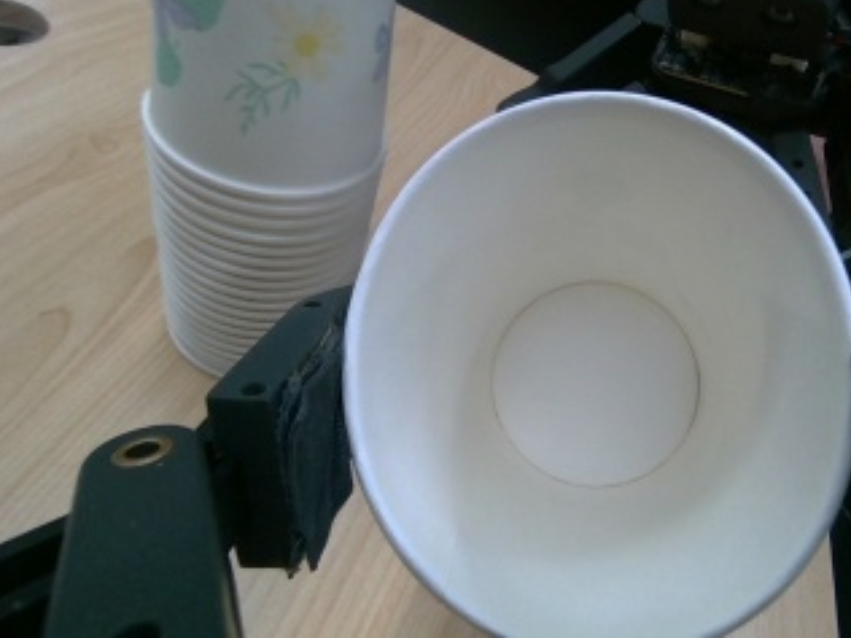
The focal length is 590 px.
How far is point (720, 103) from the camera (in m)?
0.174
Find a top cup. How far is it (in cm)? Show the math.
Position in the image: (270, 60)
Edge pixels: (152, 90), (386, 90)
Apparent size = 386 - 152 = 234 px
True size: about 6.1 cm
Distance from the camera = focal length * true size / apparent size = 590 * 6.1 / 234 = 15.4 cm
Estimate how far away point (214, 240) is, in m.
0.178
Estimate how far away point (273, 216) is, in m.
0.171
